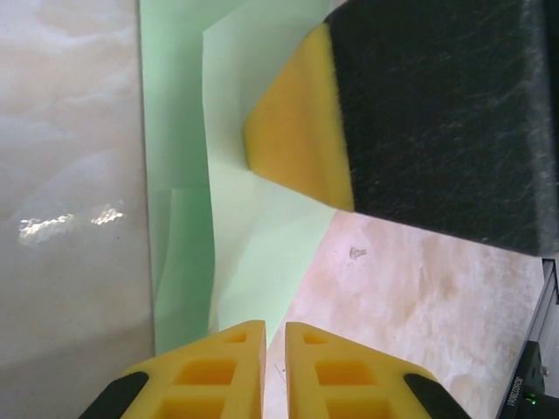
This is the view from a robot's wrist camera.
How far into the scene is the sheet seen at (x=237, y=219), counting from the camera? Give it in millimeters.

Looks like 116 mm.

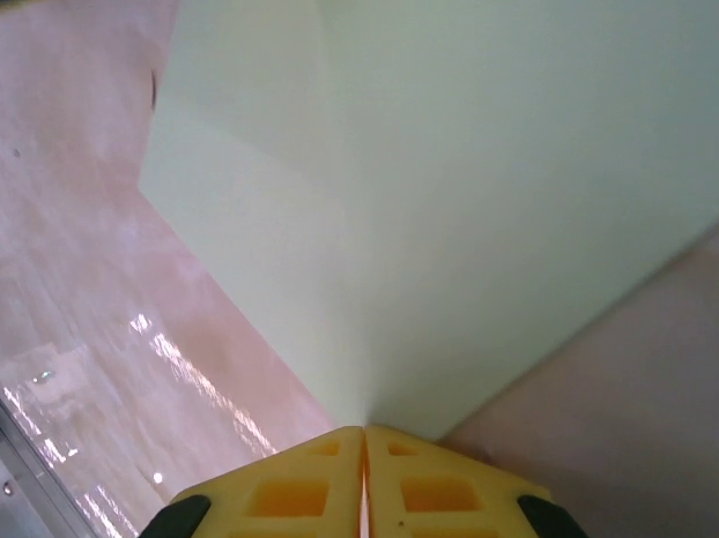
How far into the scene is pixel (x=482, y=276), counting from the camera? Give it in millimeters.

Looks like 69 mm.

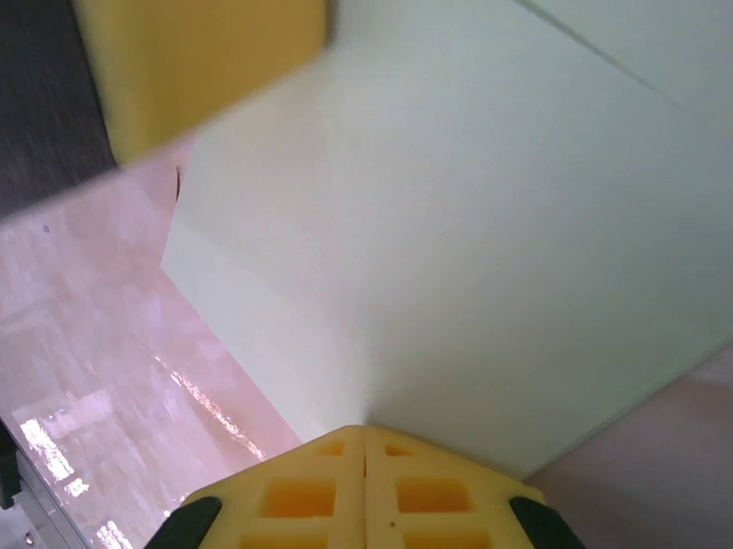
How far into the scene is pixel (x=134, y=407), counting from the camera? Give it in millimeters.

Looks like 154 mm.

